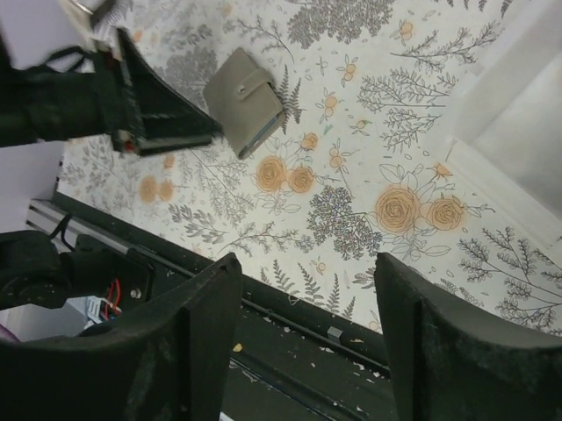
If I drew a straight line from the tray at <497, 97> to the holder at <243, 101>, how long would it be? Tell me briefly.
Just about 25.5 centimeters.
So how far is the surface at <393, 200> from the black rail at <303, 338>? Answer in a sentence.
It's about 16.0 centimeters.
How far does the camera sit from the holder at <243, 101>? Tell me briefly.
About 41.9 centimeters.
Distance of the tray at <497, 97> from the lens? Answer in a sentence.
I'd say 25.4 centimeters.
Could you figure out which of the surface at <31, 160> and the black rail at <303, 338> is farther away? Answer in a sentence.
It's the surface at <31, 160>.
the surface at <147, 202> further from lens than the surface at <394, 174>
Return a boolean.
True
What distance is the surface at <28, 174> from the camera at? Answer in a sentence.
It's 74.4 centimeters away.
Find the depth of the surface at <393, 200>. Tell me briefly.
32.6 centimeters from the camera.
